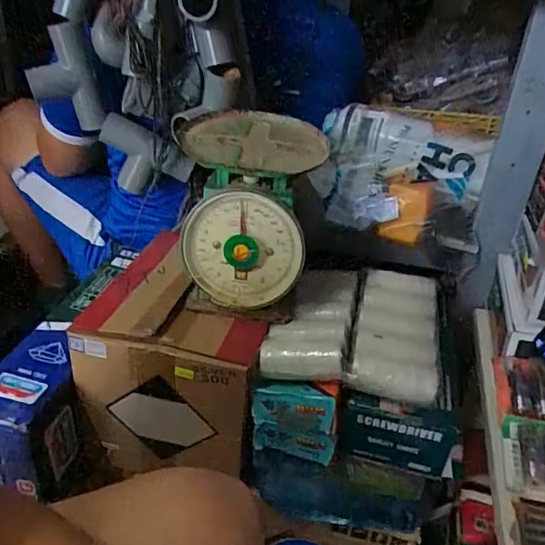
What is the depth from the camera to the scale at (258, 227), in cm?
62.9
